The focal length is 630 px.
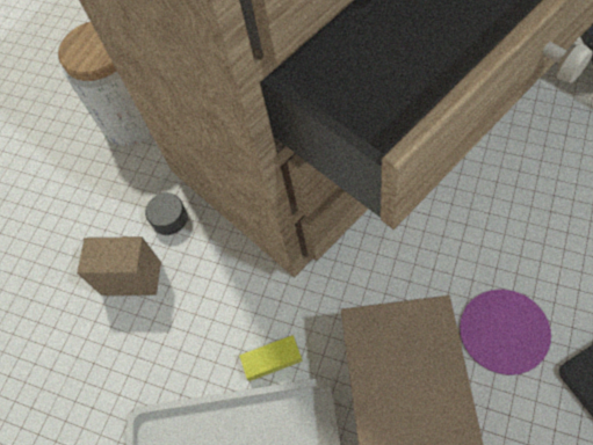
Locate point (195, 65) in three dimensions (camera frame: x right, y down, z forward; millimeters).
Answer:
(-67, -105, 418)

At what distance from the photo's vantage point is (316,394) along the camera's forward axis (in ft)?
2.014

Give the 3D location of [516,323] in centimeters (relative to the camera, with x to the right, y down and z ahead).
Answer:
(21.8, 10.0, 62.3)

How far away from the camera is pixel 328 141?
41.8 cm

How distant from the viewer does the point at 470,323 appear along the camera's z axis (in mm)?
628

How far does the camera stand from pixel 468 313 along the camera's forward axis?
2.076 ft

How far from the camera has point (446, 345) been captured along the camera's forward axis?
1.783 feet

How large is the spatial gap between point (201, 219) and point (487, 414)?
365 mm

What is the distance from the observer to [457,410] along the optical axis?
0.519 meters

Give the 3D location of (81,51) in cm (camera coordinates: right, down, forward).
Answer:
(-23.0, -18.3, 67.0)

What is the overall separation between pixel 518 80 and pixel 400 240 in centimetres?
27.0

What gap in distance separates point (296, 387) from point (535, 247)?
0.289 m

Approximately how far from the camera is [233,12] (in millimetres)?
345

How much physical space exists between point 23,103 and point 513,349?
67.1cm

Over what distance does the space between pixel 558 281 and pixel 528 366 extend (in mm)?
99

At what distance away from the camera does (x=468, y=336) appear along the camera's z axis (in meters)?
0.622

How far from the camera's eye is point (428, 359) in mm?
540
